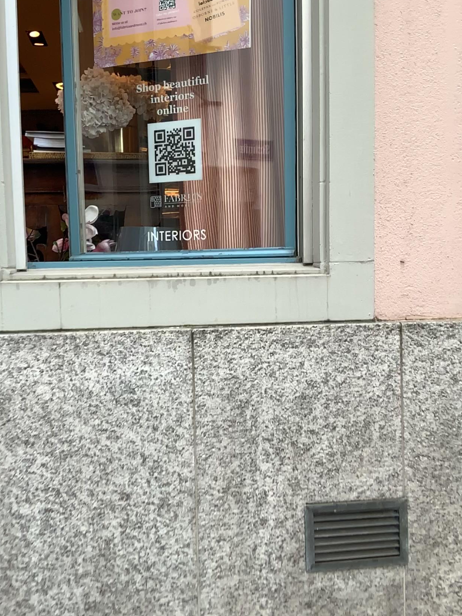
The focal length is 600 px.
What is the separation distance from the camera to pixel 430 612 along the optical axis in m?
1.84

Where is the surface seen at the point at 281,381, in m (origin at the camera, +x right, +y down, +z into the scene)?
(0.15, 0.22, 1.75)

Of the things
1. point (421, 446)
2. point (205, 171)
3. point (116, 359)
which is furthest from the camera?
point (205, 171)

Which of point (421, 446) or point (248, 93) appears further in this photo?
point (248, 93)

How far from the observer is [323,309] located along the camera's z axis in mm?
1774

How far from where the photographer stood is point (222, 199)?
2.17m

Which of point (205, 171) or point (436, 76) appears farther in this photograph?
point (205, 171)

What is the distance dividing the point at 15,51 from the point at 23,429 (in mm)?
1111

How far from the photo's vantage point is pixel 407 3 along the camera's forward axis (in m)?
1.74

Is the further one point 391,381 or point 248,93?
point 248,93

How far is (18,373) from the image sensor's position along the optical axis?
167 centimetres

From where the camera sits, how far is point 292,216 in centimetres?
189

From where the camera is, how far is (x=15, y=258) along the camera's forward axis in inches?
67.7

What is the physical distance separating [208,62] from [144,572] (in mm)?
1777

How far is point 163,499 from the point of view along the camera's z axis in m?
1.73

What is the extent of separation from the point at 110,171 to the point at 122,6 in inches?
24.3

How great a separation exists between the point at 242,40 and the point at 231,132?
1.04ft

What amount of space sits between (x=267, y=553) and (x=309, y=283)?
0.80m

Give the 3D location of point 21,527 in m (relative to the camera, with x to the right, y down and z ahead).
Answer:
(-0.59, 0.62, 1.69)

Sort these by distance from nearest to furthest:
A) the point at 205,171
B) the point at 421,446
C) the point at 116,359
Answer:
1. the point at 116,359
2. the point at 421,446
3. the point at 205,171

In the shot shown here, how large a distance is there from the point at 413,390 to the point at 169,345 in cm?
74

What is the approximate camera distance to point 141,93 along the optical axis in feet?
7.24

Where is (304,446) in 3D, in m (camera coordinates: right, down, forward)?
(0.22, 0.41, 1.77)
